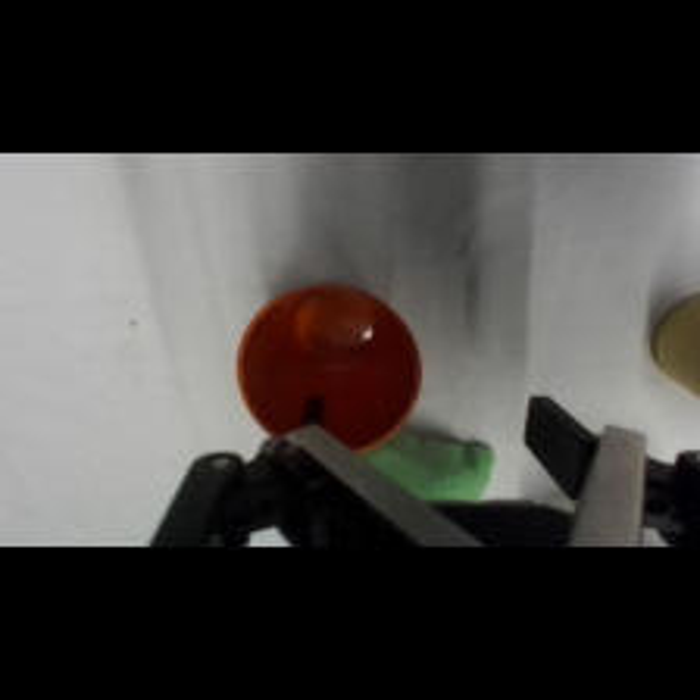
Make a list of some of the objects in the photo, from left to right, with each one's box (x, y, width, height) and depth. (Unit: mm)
orange bowl: [238, 284, 184, 169]; 238 mm
green cloth: [366, 434, 128, 69]; 224 mm

